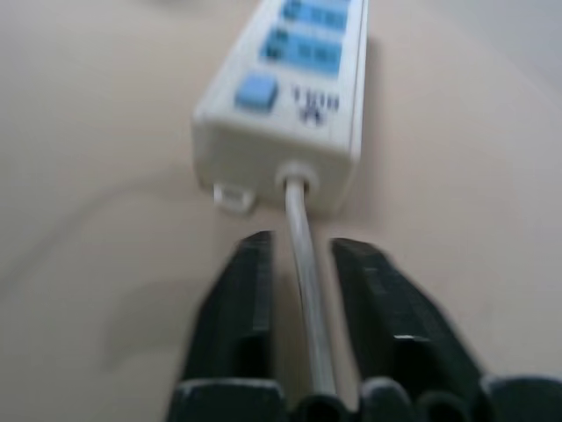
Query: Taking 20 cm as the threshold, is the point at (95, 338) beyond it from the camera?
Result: no
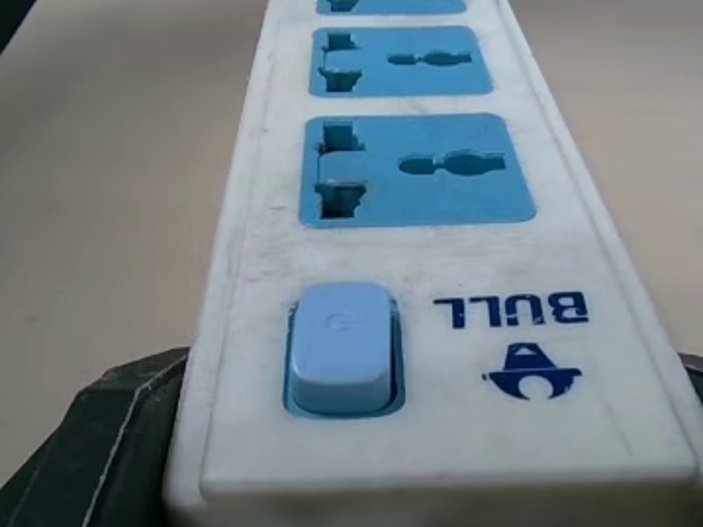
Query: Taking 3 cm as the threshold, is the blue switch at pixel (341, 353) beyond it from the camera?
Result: yes
